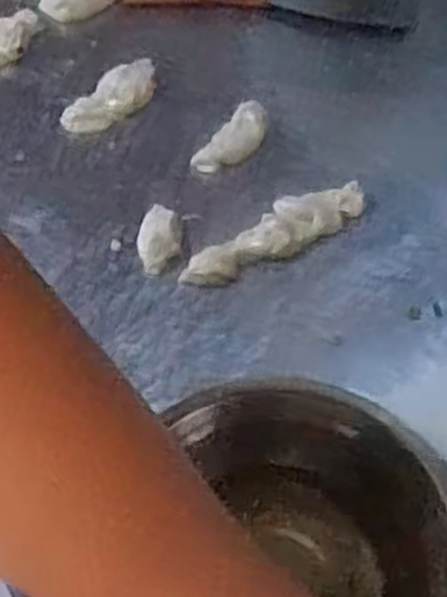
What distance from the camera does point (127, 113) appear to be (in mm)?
632

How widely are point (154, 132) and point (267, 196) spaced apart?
0.100 meters

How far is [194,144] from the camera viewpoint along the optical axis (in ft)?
1.960

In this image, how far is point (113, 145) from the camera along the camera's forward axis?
0.620 meters

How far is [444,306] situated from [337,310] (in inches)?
2.45

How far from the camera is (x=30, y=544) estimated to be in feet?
0.902

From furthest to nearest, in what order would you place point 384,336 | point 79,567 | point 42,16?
1. point 42,16
2. point 384,336
3. point 79,567

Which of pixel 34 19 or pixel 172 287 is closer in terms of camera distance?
pixel 172 287

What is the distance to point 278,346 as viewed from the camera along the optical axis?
508 millimetres

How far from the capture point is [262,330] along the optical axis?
512mm

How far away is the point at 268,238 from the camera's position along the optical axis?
0.529m

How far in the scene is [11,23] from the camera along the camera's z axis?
2.291 feet

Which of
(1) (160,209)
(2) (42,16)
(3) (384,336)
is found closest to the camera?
(3) (384,336)

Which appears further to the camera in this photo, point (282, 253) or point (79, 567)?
point (282, 253)

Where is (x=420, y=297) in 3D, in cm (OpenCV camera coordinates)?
(11.7, 0.0, 51.9)

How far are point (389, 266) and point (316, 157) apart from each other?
0.113 metres

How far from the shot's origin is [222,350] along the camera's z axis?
51.4cm

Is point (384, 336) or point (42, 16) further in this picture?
point (42, 16)

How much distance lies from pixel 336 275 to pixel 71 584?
0.989 feet

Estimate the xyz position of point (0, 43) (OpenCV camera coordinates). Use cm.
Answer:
(-17.3, -19.8, 68.0)

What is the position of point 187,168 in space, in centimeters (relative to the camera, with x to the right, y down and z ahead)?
(-2.4, -8.7, 59.0)

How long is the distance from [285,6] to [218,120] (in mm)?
170

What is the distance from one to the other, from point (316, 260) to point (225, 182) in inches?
3.75
